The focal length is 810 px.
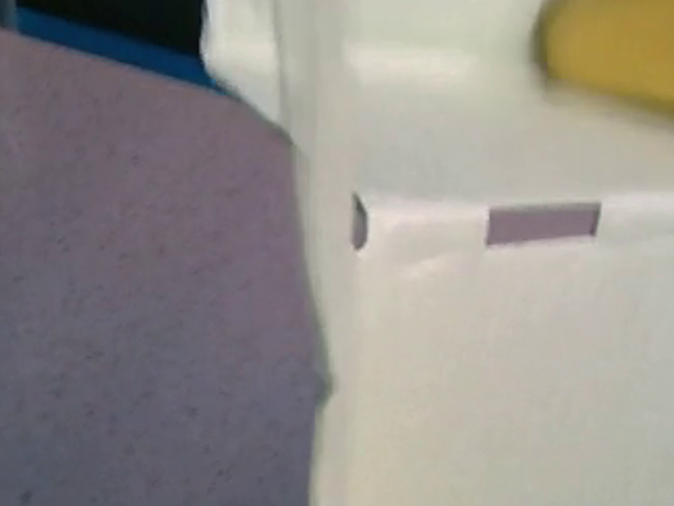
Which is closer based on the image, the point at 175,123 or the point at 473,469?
the point at 473,469

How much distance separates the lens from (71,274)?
1.708ft

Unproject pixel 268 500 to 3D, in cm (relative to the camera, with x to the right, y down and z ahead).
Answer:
(-3.7, 13.6, 43.2)

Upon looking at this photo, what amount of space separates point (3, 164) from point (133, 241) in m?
0.120

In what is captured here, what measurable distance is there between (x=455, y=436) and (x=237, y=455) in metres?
0.364

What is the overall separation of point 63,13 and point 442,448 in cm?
73.7

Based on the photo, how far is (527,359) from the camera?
10.6 cm

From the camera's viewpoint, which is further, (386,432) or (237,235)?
(237,235)

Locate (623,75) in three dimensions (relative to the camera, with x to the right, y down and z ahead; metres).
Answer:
(0.049, -0.030, 0.141)

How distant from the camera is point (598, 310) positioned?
0.109 metres

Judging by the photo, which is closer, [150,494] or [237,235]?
[150,494]

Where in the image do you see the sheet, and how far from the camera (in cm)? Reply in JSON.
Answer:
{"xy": [565, 432], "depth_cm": 11.0}

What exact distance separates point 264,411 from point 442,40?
370 millimetres

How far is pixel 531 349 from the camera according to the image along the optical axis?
0.346ft

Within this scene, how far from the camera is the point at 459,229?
0.323 ft

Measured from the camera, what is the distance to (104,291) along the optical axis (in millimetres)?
516

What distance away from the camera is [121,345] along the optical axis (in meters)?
0.488

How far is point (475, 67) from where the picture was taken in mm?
136
